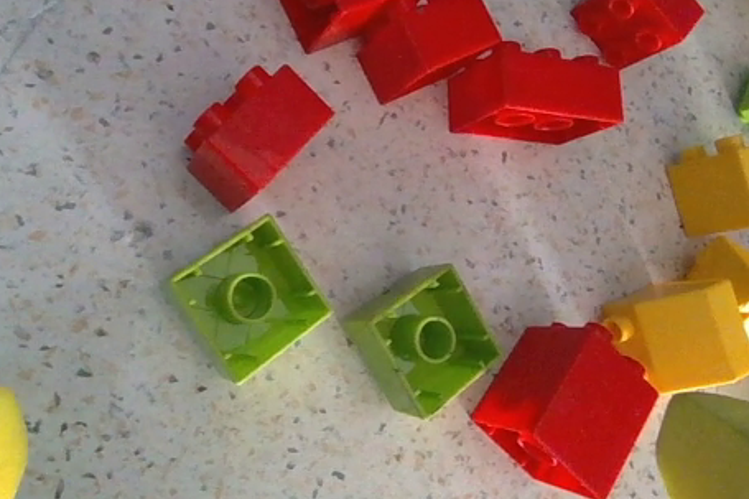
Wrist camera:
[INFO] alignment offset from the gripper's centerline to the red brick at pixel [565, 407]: right 0.064m, down 0.065m
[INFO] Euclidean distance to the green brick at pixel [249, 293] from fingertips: 0.080m
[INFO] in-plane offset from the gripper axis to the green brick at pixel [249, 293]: left 0.024m, down 0.029m
